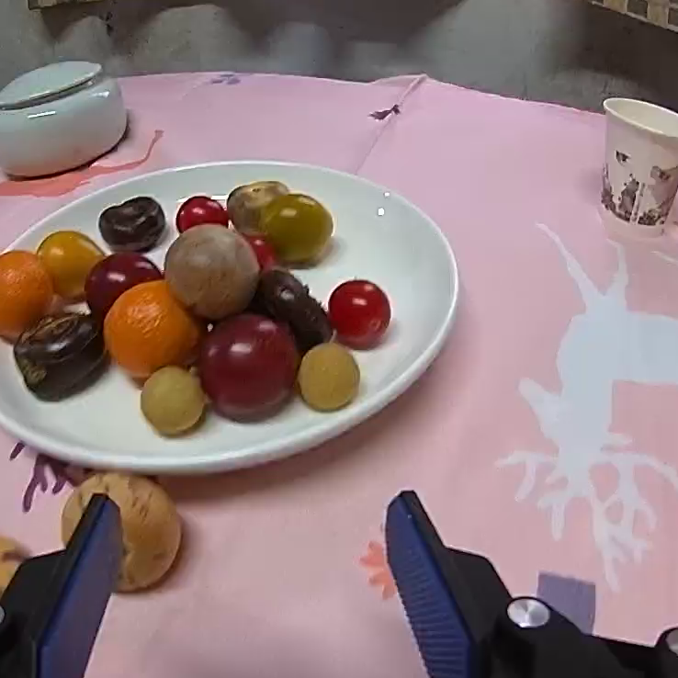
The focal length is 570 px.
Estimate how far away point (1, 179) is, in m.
0.49
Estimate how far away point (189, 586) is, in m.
0.19
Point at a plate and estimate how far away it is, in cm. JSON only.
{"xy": [384, 241], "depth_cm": 31.4}
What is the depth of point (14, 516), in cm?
21.8
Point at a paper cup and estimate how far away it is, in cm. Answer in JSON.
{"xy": [649, 141], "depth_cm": 27.4}
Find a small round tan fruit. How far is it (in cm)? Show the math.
Location: (175, 398)
Edge pixels: (150, 377), (196, 423)
Size in the image = sqrt((196 - 150)**2 + (423 - 377)**2) = 65 px
Actual size ~ 2.7 cm
Depth = focal length * actual size / size in the image = 570 * 2.7 / 65 = 23.7 cm
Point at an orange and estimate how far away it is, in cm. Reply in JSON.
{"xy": [150, 332], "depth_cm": 23.4}
